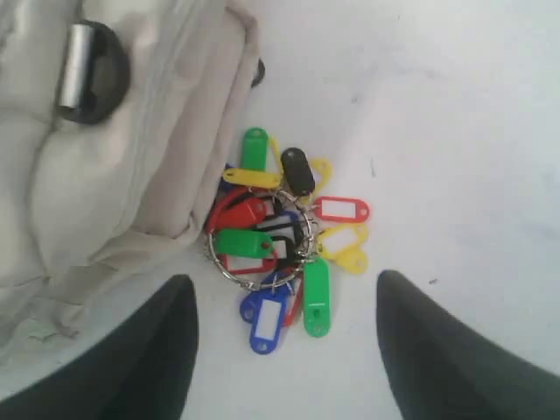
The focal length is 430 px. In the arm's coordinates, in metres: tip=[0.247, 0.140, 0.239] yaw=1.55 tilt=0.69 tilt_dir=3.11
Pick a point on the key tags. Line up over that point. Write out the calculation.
Key tags: pixel (280, 237)
Spot straight below the gripper: (270, 330)
Gap right in the image ≈ 0.007 m
Gap up in the image ≈ 0.072 m
Image right, in the arm's axes = (cos(yaw), sin(yaw)) = (cos(1.55), sin(1.55)) = (0.021, 1.000)
Image up, in the arm's axes = (-sin(yaw), cos(yaw)) = (-1.000, 0.021)
Move = gap right × image right + gap up × image up = 0.007 × (0.021, 1.000) + 0.072 × (-1.000, 0.021) = (-0.072, 0.009) m
Goal = tip + move = (0.247, 0.140) + (-0.072, 0.009) = (0.175, 0.149) m
Length of the move = √((-0.072)² + 0.009²) = 0.073 m
Lined up before the move (within 0.02 m)? 0.073 ≥ 0.02, so no
